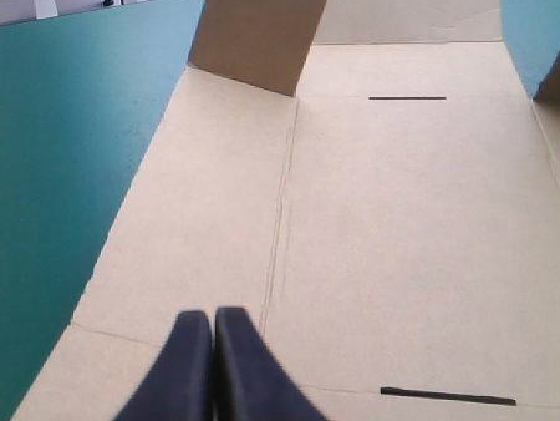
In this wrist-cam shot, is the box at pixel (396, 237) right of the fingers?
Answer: Yes.
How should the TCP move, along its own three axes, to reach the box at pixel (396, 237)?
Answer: Right: 4.2 inches / down: 2.8 inches / forward: 8.2 inches.
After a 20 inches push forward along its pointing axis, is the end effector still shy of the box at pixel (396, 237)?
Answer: No.
